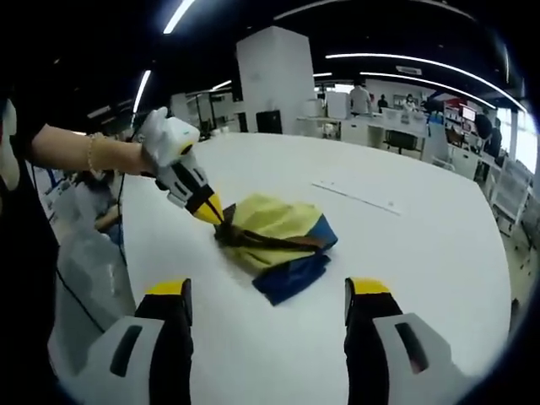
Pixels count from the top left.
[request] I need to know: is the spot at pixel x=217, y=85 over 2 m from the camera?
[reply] yep
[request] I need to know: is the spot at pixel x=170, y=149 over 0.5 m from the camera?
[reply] nope
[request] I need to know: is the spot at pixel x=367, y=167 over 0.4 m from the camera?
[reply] yep
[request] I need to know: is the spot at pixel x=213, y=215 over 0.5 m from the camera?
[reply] nope
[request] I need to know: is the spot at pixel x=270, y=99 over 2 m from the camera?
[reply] yep
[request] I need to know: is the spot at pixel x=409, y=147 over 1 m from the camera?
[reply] yep
